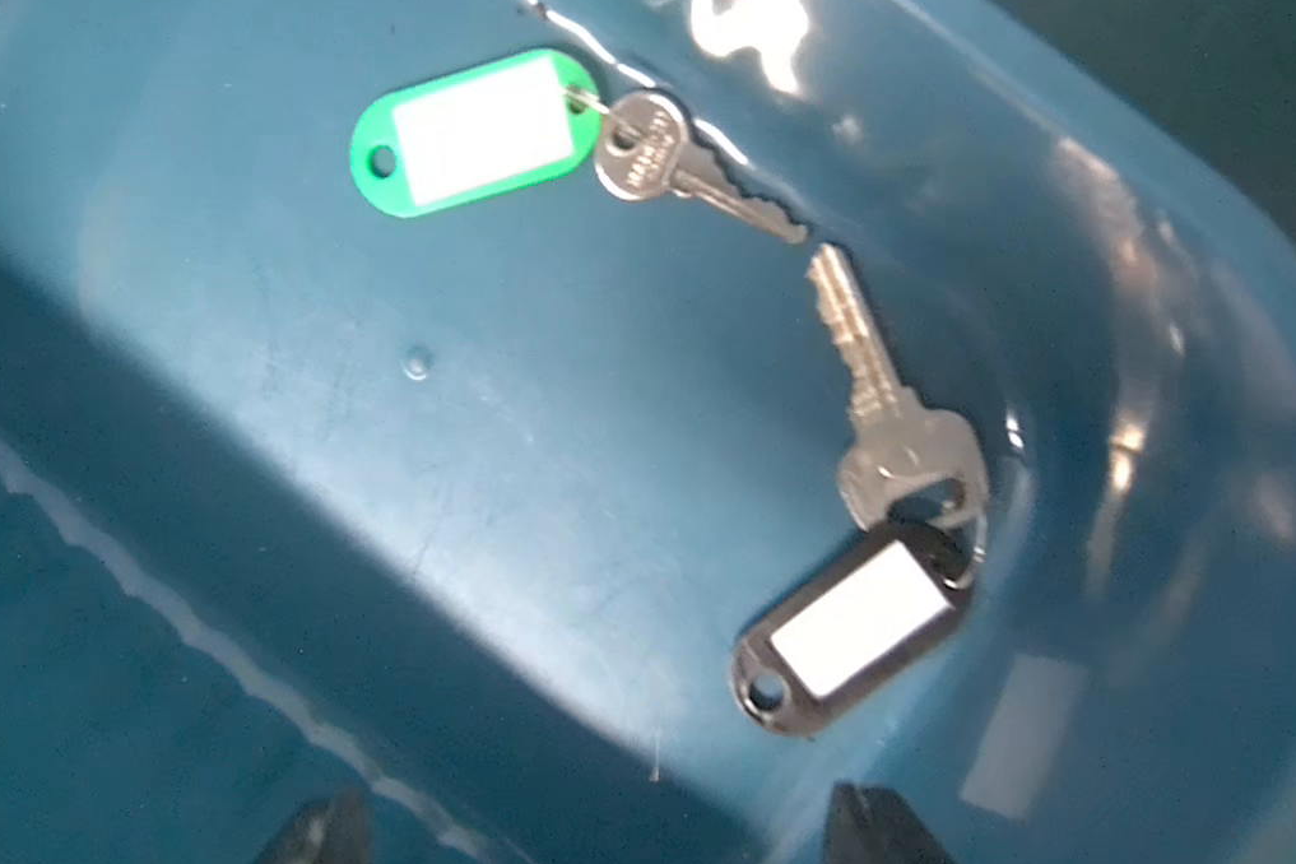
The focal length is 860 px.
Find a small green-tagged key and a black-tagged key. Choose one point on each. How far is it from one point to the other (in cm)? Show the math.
Small green-tagged key: at (489, 131), depth ≈ 16.2 cm
Black-tagged key: at (879, 604), depth ≈ 15.6 cm
Difference across the image ≈ 10.9 cm
Depth difference = 16.2 − 15.6 = 0.6 cm
Distance = √(difference across the image² + depth difference²) = √(10.9² + 0.6²) = 10.9 cm
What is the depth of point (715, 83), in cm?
15.7
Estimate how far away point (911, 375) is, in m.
0.158
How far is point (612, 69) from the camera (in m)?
0.162
